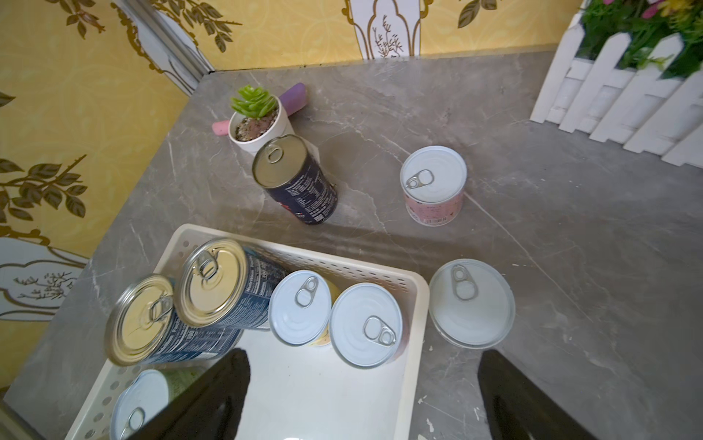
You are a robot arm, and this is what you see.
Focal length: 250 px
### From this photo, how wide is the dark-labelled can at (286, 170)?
3 inches wide.

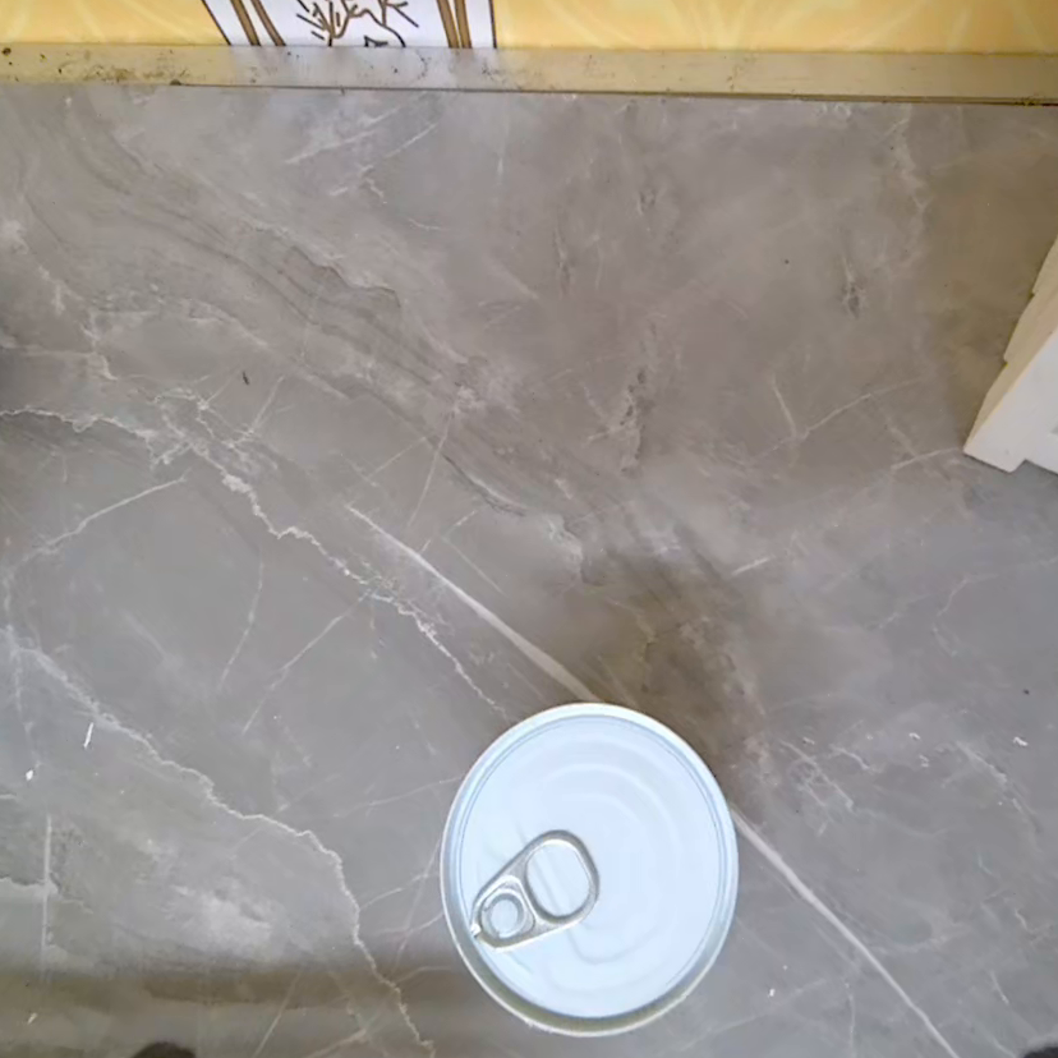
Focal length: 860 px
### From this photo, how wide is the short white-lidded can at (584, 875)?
3 inches wide.

